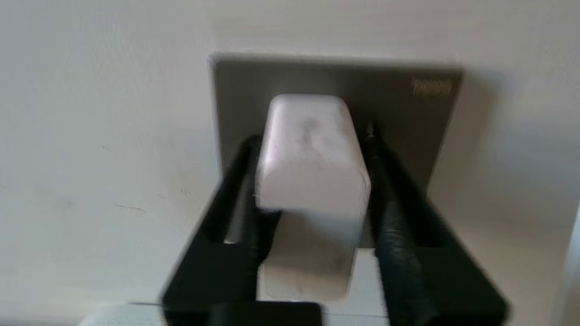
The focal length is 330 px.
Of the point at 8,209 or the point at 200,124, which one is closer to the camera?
the point at 200,124

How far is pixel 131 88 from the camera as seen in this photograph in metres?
0.13

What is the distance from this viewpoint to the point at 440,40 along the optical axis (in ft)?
0.38

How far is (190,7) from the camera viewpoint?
112mm

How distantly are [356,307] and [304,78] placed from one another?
14.1cm

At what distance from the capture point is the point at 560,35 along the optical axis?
113mm

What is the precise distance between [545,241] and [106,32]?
213mm

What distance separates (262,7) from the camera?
111mm

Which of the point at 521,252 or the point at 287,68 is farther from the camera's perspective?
the point at 521,252

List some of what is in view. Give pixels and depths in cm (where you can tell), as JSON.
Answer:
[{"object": "white adapter", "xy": [315, 151]}, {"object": "dark grey wall socket", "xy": [401, 100], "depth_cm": 11.8}]

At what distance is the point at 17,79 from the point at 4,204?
0.07 metres

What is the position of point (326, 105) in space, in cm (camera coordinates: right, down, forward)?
(1.3, -2.0, 11.4)

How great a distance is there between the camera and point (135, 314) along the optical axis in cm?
19.2

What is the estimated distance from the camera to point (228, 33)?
0.381ft

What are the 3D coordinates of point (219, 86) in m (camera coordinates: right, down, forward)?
(-0.025, -0.027, 0.118)

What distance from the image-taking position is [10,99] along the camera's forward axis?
0.437ft

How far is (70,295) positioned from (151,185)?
10.9cm
